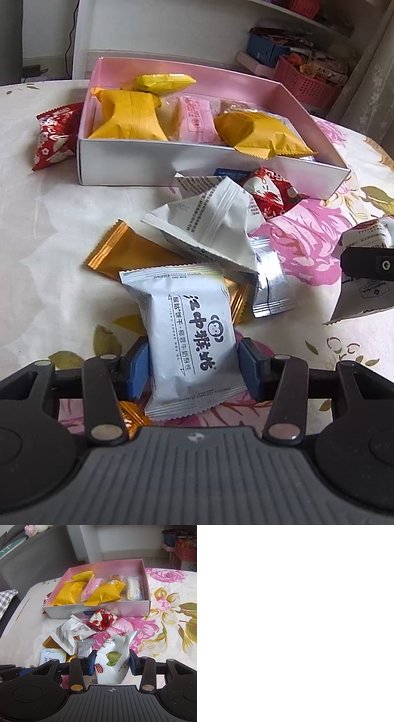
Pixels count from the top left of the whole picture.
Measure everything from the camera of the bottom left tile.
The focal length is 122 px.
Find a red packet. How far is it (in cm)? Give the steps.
Position in the image: (103, 619)
Opposite edges: (93, 614), (109, 626)
Size in pixels = √((109 − 93)² + (626 − 614)²) = 20 px
Real size ≈ 4.1 cm
Depth = focal length × real size ÷ size in pixels = 122 × 4.1 ÷ 20 = 25.0 cm
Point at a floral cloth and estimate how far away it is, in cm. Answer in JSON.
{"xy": [194, 624], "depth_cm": 22.3}
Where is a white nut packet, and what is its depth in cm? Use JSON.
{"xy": [116, 657], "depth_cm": 11.8}
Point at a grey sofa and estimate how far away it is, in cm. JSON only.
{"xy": [23, 557], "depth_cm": 44.5}
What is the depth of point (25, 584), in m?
0.50
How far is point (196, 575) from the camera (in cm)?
32.9
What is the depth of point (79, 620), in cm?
25.6
